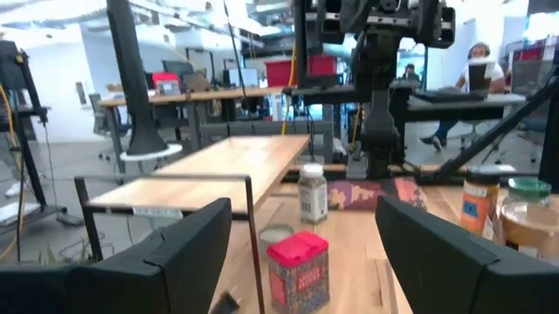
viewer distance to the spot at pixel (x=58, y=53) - 179.8 in
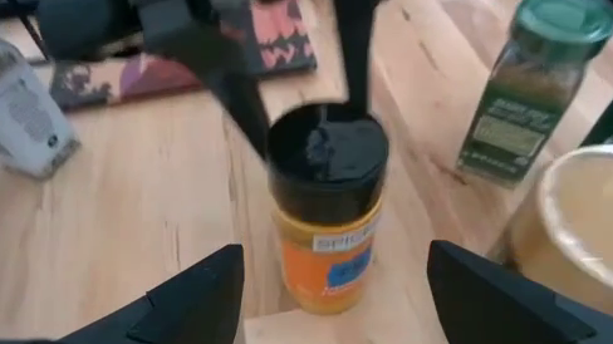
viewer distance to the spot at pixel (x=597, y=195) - 5.2 in
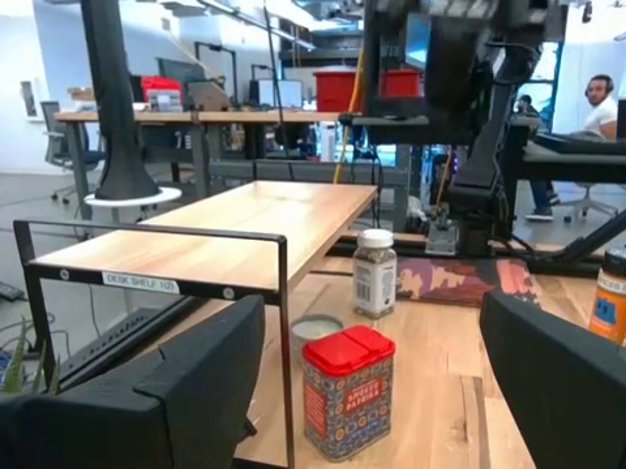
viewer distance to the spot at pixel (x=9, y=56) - 188.9 in
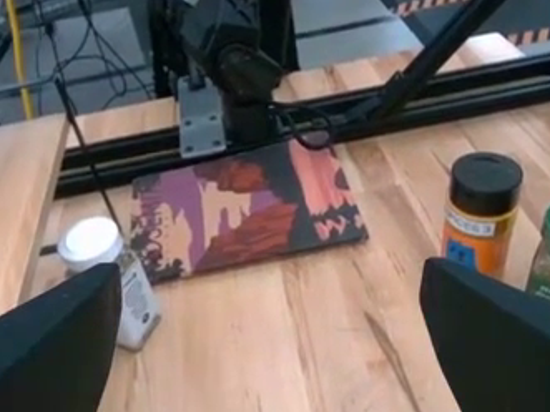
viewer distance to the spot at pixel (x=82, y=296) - 3.3 in
